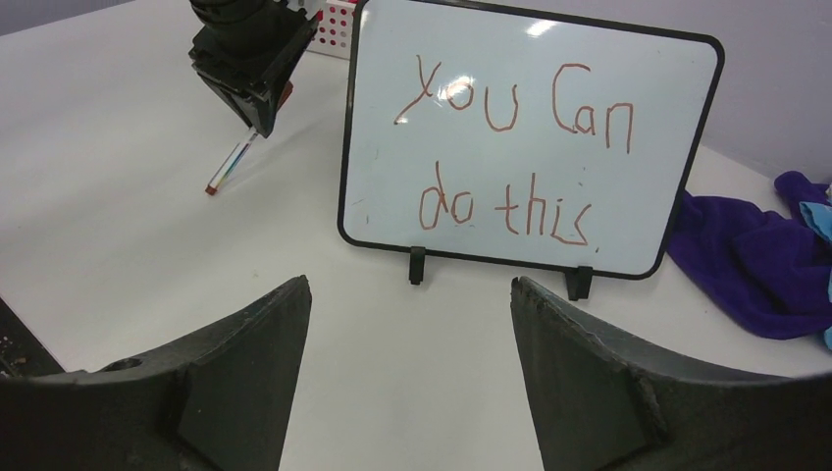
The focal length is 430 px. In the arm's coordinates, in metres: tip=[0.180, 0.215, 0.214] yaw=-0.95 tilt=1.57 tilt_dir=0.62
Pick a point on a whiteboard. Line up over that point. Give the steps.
Whiteboard: at (515, 166)
Spot straight below the gripper: (375, 435)
Error right in the image: about 0.102 m
Error up in the image: about 0.195 m
Image right, in the arm's axes = (cos(yaw), sin(yaw)) = (cos(-0.95), sin(-0.95)) = (0.582, -0.813)
Image up, in the arm's axes = (-sin(yaw), cos(yaw)) = (0.813, 0.582)
Move = error right * image right + error up * image up = 0.102 * (0.582, -0.813) + 0.195 * (0.813, 0.582) = (0.218, 0.031) m
Target = tip + move = (0.180, 0.215) + (0.218, 0.031) = (0.398, 0.246) m
Length of the move = sqrt(0.218^2 + 0.031^2) = 0.220 m
Lined up already (within 0.02 m)? 0.220 >= 0.02, so no
